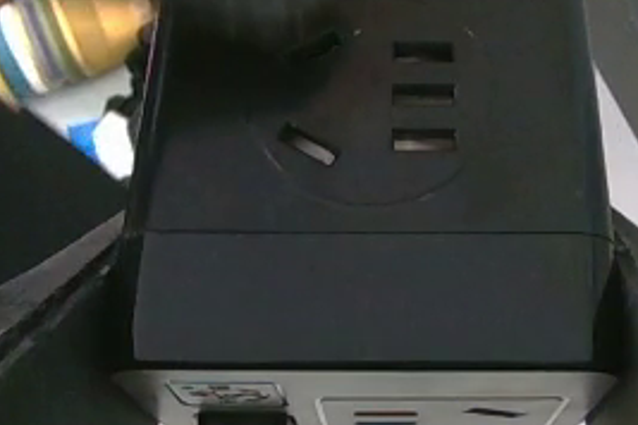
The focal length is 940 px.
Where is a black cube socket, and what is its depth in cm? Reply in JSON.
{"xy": [373, 275], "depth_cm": 10.8}
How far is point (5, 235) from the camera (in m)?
0.182
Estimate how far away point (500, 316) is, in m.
0.106
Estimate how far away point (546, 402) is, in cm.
11.5
